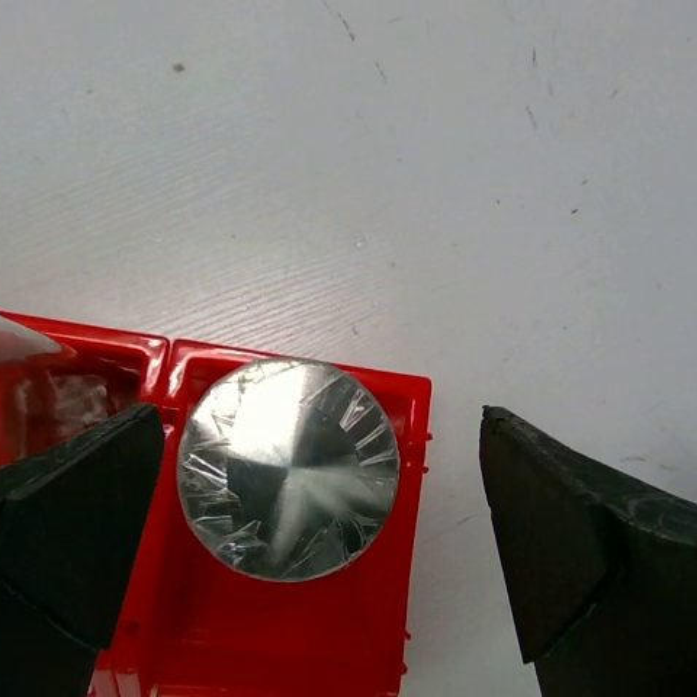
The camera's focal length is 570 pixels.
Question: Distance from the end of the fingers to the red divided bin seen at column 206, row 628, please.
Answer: Approx. 8.4 inches.

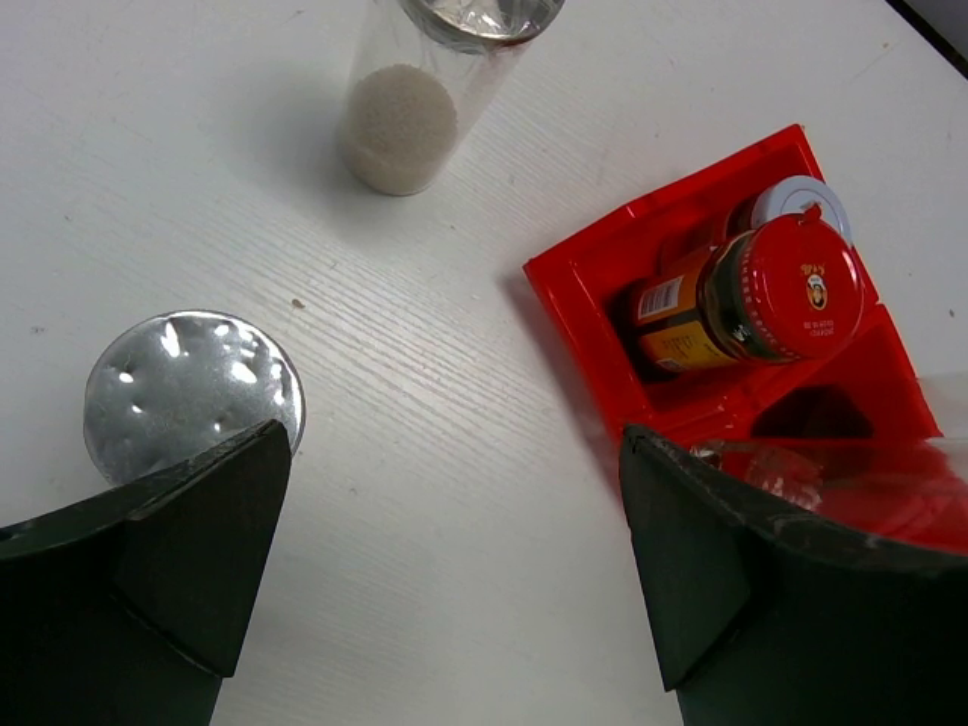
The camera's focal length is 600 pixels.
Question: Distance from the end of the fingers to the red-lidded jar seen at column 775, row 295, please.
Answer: Approx. 6.8 inches.

